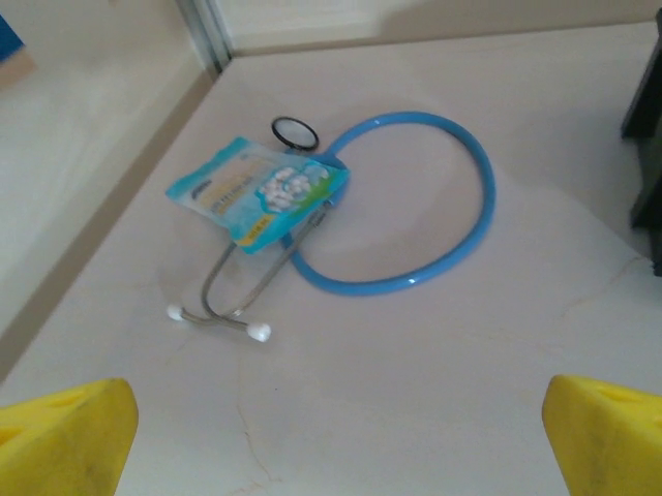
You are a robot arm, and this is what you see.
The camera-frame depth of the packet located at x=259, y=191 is 12.0 inches.
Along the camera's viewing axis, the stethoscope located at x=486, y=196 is 11.5 inches out.
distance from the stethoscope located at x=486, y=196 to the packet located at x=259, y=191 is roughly 6.5 inches
